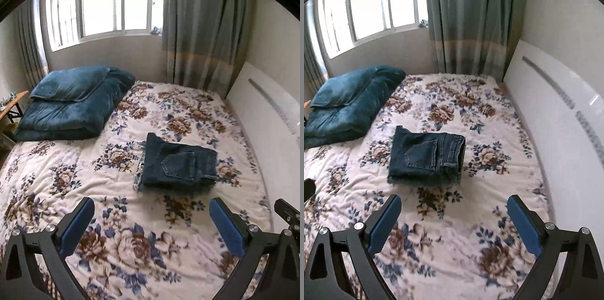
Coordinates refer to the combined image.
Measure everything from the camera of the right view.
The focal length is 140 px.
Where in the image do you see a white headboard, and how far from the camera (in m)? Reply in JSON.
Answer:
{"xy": [570, 138], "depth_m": 0.459}

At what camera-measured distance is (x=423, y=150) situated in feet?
1.506

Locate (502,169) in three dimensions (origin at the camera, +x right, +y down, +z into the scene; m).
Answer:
(0.213, 0.082, 0.584)

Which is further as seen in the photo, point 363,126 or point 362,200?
point 363,126

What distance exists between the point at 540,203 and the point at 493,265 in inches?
12.17

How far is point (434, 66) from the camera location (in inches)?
49.91

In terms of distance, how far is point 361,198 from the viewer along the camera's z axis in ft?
1.589

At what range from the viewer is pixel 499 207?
481 mm

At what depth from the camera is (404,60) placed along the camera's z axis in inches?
48.55

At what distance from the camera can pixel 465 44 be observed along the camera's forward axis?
3.432 feet

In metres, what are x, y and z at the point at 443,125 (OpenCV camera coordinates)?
(-0.057, -0.133, 0.744)

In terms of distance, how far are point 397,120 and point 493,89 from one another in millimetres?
742

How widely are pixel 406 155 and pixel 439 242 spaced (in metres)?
0.324

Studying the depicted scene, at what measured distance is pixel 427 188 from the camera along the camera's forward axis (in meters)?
0.535

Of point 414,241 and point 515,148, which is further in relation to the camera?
point 515,148

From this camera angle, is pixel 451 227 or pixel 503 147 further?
pixel 503 147

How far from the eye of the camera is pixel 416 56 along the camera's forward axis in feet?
3.962

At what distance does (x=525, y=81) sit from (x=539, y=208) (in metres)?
0.850

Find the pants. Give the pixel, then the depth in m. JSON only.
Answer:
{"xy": [427, 157], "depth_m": 0.444}
